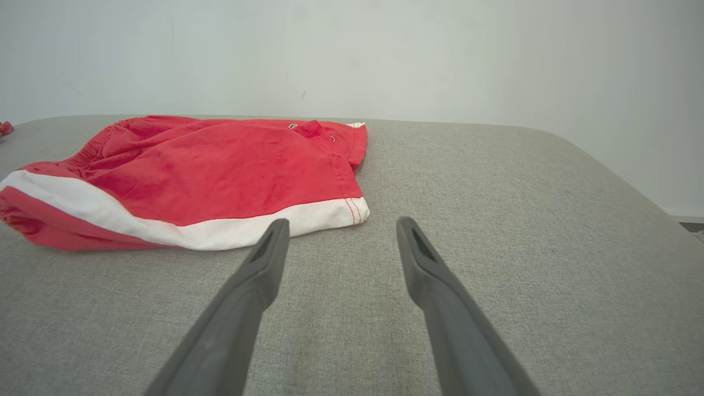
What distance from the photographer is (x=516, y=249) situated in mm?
213

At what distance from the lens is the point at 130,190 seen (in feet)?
0.753

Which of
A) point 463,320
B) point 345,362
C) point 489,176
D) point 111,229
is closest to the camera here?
point 463,320

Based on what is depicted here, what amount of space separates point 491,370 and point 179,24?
0.759 metres

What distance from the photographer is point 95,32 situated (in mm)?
553

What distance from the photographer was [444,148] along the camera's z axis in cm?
34.6

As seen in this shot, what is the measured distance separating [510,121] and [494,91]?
8.0 centimetres

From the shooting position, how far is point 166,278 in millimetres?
192

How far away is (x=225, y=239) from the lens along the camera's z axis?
0.202 metres

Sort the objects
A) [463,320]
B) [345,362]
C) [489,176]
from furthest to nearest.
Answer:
[489,176], [345,362], [463,320]

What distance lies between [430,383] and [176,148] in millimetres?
275

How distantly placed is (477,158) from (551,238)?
0.139 metres

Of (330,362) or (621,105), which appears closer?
(330,362)

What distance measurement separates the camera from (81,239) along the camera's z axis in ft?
0.629

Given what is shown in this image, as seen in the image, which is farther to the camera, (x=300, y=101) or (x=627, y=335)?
(x=300, y=101)

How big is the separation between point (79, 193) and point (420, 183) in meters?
0.283

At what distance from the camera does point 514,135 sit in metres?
0.404

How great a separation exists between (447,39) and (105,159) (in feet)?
1.925

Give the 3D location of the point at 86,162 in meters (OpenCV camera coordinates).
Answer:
(-0.290, -0.061, 0.278)

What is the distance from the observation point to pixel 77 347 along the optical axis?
0.526 ft

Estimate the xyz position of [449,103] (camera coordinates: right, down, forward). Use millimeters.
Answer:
(210, -254, 583)

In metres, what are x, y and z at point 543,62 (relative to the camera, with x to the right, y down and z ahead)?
(0.381, -0.315, 0.523)

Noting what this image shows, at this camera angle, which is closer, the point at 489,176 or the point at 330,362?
the point at 330,362
